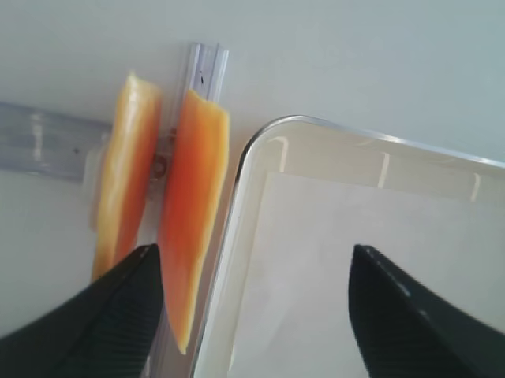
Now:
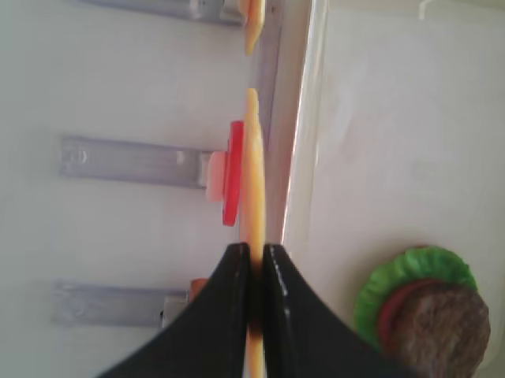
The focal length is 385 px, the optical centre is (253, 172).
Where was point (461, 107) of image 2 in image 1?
hidden
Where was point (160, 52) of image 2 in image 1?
[2, 216]
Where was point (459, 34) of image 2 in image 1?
[451, 213]
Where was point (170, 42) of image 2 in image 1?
[19, 202]
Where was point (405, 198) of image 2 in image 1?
out of view
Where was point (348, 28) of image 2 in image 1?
[294, 196]
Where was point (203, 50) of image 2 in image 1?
[71, 216]
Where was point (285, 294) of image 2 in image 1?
on the gripper
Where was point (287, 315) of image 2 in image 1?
on the gripper
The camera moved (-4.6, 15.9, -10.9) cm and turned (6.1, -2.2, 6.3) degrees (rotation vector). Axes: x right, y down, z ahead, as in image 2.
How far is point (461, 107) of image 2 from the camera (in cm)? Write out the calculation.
Same point in image 1: hidden, so can't triangulate
Estimated depth ~ 35.2 cm
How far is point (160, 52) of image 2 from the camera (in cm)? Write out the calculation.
Same point in image 1: (2, 216)
Lens distortion: small
Without the rotation = (2, 216) rotated by (-6.1, 2.2, -6.3) degrees = (26, 283)
Parallax in y = 283 - 52 = 231 px
Pixels from centre = 283 - 172 = 111 px
Depth = (focal length * move down - pixels from centre * move ahead) / parallax = (385 * 15.9 - 111 * (-10.9)) / 231 = (6121.5 - (-1209.9)) / 231 = 7331.4 / 231 = 31.7 cm
